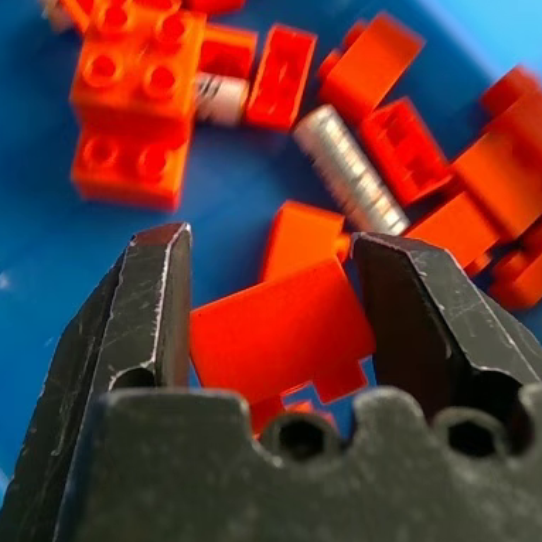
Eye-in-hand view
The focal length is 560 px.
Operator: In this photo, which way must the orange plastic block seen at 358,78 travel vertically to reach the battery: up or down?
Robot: down
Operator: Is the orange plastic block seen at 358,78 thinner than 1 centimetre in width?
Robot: no
